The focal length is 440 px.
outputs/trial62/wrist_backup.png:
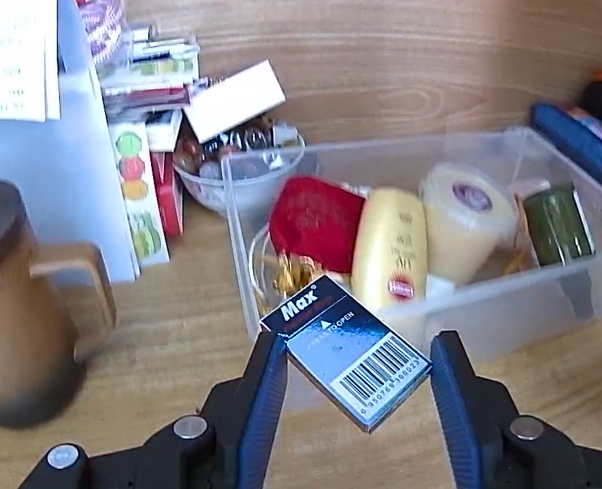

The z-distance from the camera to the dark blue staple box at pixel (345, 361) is 0.12 metres.
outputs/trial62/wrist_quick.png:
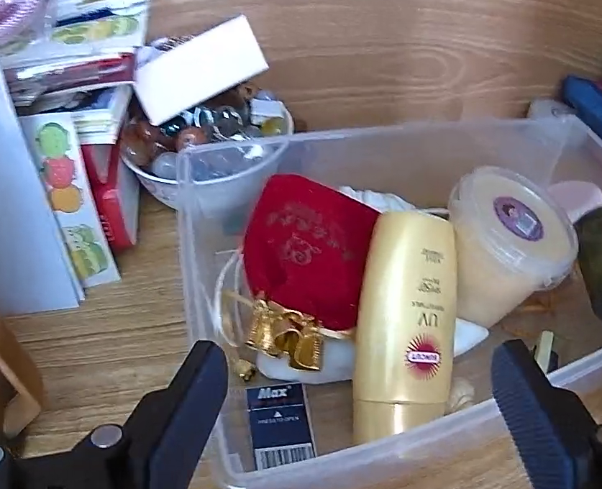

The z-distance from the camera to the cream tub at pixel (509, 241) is 0.17 metres.
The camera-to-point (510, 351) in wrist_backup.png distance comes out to 0.25 metres.
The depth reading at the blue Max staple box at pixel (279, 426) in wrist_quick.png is 0.18 metres.
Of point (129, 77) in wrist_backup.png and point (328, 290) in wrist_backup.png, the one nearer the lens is point (328, 290) in wrist_backup.png.
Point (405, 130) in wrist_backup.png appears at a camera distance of 0.43 metres.
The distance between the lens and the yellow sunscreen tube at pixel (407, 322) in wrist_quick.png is 0.17 metres.
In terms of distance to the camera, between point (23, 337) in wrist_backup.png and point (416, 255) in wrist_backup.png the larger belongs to point (416, 255) in wrist_backup.png.
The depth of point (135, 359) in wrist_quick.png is 0.21 metres.
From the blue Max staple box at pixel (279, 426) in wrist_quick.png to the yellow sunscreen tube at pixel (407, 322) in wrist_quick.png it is 0.07 metres.
